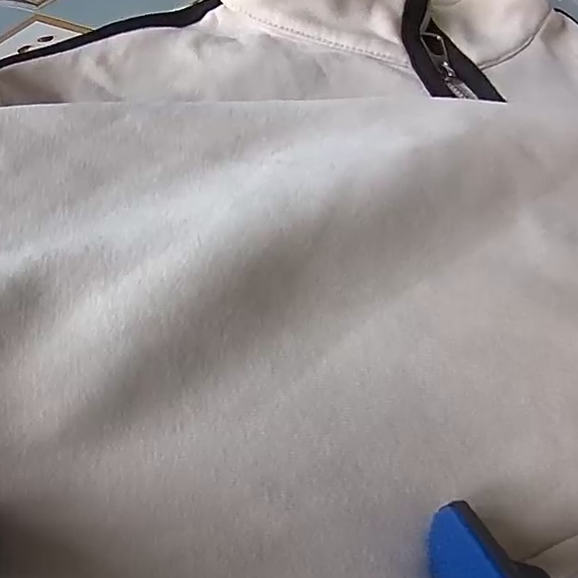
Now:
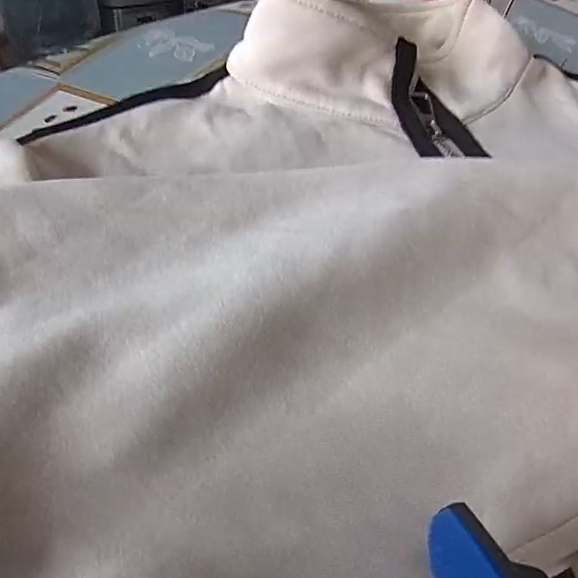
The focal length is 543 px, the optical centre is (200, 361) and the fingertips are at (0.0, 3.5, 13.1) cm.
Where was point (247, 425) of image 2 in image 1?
[223, 390]
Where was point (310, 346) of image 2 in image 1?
[301, 295]
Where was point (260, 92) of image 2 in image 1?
[255, 21]
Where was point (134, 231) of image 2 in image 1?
[102, 160]
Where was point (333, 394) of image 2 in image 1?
[326, 355]
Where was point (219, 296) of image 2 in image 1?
[196, 233]
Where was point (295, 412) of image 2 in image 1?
[281, 375]
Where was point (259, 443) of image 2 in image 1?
[237, 412]
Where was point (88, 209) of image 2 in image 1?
[51, 136]
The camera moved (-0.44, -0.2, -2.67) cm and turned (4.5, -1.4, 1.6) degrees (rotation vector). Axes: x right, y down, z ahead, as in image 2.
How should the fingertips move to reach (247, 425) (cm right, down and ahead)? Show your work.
In image 1: (223, 390)
Lens distortion: small
Corrected for the turn = (223, 390) rotated by (-4.5, 1.4, -1.6) degrees = (238, 432)
Parallax in x = 238 - 247 = -9 px, too small to triangulate
Depth ≈ 14.0 cm
Right of the camera = (x - centre x) * depth / focal length = (247 - 200) * 14.0 / 543 = 1.2 cm
Down from the camera = (y - centre y) * depth / focal length = (425 - 361) * 14.0 / 543 = 1.7 cm
Offset = (right, down, depth) - fingertips = (1.2, 1.7, 14.0) - (0.0, 3.5, 13.1) = (1.2, -1.8, 0.9) cm
Between the fingers? maybe
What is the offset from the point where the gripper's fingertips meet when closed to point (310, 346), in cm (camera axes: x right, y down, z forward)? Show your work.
In image 1: (301, 295)
Lens distortion: too large to triangulate
Depth ≈ 15.7 cm
Right of the camera = (x - centre x) * depth / focal length = (310 - 200) * 15.7 / 543 = 3.2 cm
Down from the camera = (y - centre y) * depth / focal length = (346 - 361) * 15.7 / 543 = -0.4 cm
Offset = (right, down, depth) - fingertips = (3.2, -0.4, 15.7) - (0.0, 3.5, 13.1) = (3.2, -3.9, 2.6) cm
Between the fingers? no
